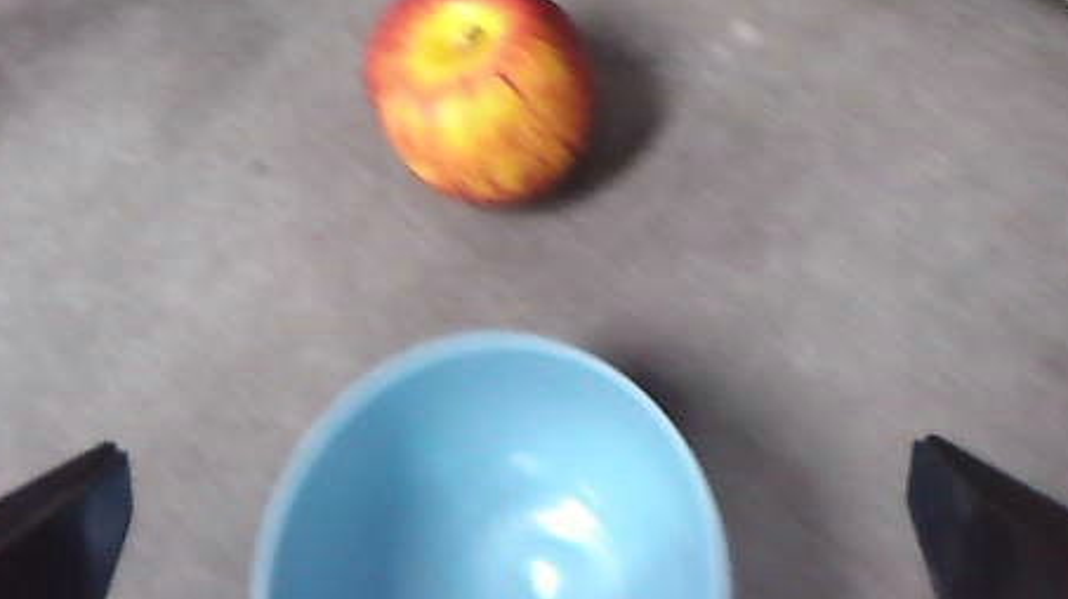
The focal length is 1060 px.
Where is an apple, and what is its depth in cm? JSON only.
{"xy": [477, 69], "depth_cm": 32.3}
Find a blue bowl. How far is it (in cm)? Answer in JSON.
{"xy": [491, 564], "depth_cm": 31.5}
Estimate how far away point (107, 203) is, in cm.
42.3
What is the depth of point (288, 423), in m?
0.36
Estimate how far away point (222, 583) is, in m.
0.34
